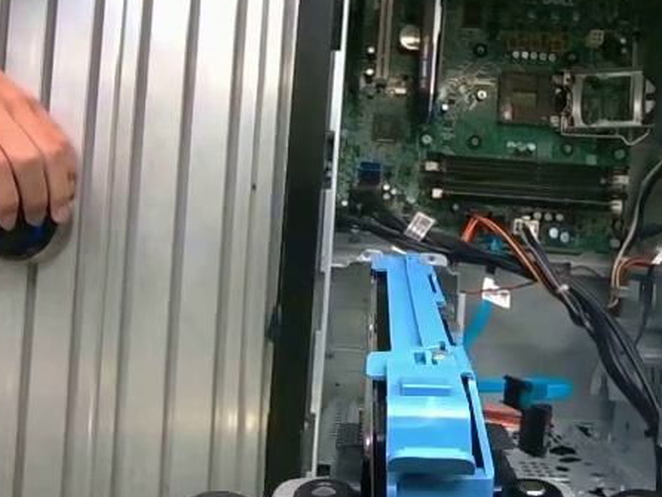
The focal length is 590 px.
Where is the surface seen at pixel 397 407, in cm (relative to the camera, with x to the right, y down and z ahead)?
(1.4, 3.4, 12.6)

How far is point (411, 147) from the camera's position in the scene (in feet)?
1.519

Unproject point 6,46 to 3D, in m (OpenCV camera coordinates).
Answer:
(-0.272, -0.170, 0.508)

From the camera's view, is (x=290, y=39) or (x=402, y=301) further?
(x=290, y=39)

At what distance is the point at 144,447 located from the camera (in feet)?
1.641

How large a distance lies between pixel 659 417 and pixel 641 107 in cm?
23.4

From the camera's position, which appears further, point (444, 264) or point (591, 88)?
point (591, 88)

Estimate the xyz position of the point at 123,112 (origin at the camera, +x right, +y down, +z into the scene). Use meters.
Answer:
(-0.171, -0.114, 0.500)

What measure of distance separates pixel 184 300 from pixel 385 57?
0.834 feet

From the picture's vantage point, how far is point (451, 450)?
11.5 cm

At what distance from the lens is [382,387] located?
0.142 meters

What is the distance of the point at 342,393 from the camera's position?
47.9cm

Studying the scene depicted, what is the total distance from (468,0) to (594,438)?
0.362m

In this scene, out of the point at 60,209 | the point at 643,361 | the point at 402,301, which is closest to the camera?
the point at 402,301

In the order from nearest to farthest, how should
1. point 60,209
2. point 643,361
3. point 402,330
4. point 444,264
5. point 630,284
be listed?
1. point 402,330
2. point 444,264
3. point 643,361
4. point 630,284
5. point 60,209

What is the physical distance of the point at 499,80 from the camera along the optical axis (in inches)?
17.99

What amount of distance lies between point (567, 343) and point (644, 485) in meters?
0.126

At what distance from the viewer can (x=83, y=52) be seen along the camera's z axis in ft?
1.647

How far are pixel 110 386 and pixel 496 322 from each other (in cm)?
32.0

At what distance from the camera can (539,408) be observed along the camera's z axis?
0.296 metres

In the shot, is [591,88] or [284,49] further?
[284,49]

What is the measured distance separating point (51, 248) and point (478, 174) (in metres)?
0.353

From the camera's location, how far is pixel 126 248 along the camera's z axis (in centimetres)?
50.2
